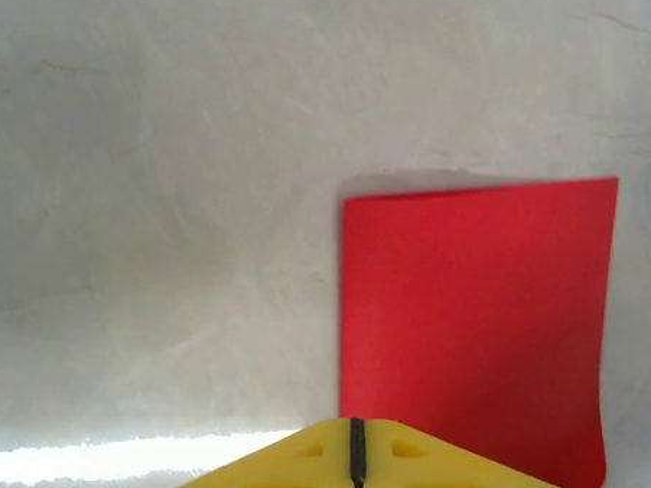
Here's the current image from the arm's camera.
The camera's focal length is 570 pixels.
Now find how far the surface at column 127, row 267 is from the surface at column 560, row 247. (in metres)
0.119
Distance of the surface at column 127, row 267 from the lens in metres?
0.115
Find the distance between the surface at column 91, row 202 and the camera. (in metres)
0.110
Is the surface at column 640, row 101 nearer than 0.068 m to the camera or not?
Nope.
What is the distance between the surface at column 640, row 101 and the surface at column 91, row 202, measured point to point in metres?
0.153
